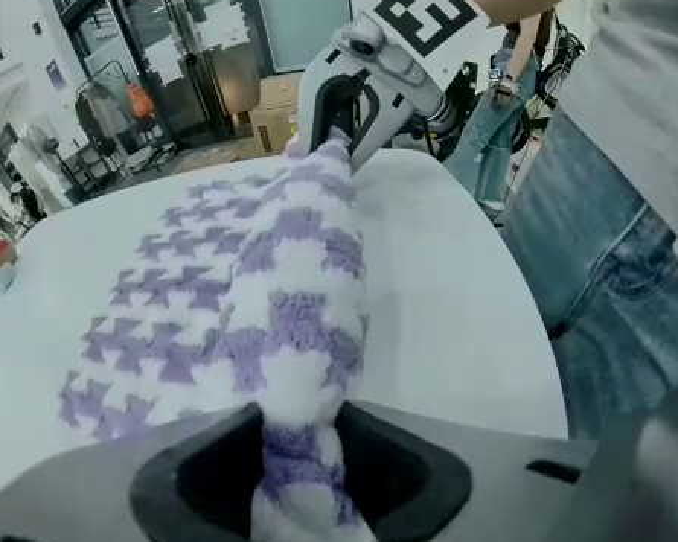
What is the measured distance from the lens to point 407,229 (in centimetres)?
17.7

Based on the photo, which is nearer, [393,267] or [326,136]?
[393,267]

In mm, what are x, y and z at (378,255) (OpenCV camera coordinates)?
(27, -11, 159)

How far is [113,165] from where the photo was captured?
11.169 feet

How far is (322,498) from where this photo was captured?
0.255ft

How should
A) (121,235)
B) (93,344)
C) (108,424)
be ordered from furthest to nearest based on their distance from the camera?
(121,235) → (93,344) → (108,424)

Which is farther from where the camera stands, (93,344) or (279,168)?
(279,168)

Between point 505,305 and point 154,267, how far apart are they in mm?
261

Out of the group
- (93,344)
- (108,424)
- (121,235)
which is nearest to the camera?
(108,424)

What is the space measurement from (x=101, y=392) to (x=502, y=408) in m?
0.237

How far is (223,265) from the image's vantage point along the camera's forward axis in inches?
6.04

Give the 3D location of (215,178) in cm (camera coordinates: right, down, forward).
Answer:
(-14.1, -11.3, 24.3)

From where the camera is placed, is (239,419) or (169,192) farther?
(169,192)

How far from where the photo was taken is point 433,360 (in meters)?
0.113

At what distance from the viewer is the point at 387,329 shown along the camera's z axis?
0.407ft

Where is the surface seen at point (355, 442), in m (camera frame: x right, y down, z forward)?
(0.009, 0.071, 0.083)

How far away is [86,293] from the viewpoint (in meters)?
0.142

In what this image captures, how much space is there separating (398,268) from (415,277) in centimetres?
1.2

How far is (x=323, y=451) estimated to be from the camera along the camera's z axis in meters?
0.087

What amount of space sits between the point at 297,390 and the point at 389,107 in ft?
0.774

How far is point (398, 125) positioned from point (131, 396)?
0.295 m

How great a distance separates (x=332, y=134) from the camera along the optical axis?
9.26 inches

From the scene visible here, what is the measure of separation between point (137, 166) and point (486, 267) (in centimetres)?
574.9
